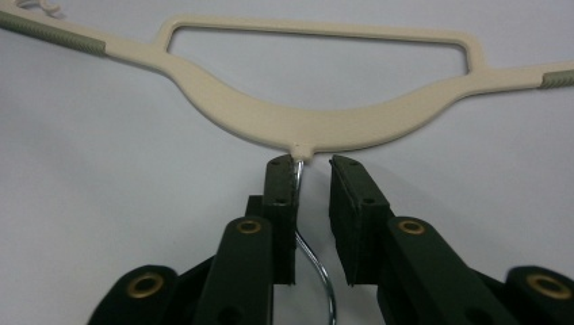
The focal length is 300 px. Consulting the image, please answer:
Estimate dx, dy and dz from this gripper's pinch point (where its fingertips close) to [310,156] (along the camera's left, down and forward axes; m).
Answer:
(-0.001, -0.009, 0.003)

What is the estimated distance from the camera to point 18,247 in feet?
0.347

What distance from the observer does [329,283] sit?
0.098 metres

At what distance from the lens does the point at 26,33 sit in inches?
5.98

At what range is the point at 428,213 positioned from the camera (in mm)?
107

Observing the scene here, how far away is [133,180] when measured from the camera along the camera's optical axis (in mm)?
116

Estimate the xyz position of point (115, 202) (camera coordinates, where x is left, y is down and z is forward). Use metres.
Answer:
(0.065, 0.015, 0.112)

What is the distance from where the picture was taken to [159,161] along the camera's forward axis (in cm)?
11.9

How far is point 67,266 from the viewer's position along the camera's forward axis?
0.337ft

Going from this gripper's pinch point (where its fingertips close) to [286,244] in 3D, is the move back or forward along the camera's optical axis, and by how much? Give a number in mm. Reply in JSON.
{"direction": "back", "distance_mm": 38}

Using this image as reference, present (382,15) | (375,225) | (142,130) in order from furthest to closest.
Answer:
(382,15) → (142,130) → (375,225)

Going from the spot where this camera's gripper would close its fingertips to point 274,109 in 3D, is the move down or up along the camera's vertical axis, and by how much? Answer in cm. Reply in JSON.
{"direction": "up", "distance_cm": 2.9}

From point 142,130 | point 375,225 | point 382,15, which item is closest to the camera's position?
point 375,225

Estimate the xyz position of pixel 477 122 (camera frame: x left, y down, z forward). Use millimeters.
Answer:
(-80, -17, 122)

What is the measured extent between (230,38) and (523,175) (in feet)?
0.462

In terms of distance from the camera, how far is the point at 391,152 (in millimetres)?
118

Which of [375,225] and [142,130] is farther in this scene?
[142,130]

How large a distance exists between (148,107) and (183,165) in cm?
3.5

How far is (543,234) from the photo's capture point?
10.2 cm

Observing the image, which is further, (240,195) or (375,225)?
(240,195)

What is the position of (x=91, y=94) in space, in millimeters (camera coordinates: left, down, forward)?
(90, -31, 135)

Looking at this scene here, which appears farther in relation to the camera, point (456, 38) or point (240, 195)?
point (456, 38)

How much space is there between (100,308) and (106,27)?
15.3 centimetres

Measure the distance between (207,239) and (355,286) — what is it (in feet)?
0.175

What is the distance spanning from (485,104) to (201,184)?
0.124 meters

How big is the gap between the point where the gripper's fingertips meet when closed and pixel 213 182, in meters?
0.037
